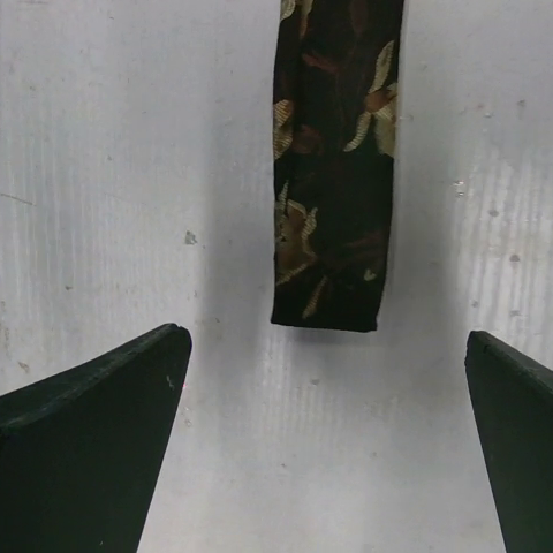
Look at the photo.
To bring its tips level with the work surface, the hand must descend 32 mm.
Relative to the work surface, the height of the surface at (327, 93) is 17 mm.
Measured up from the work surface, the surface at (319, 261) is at 22 mm.
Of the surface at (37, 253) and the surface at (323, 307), the surface at (37, 253) is lower.
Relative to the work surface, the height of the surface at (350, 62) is 17 mm.
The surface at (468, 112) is 0 mm above the work surface.
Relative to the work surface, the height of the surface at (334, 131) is 18 mm.
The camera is 175 mm above the work surface.
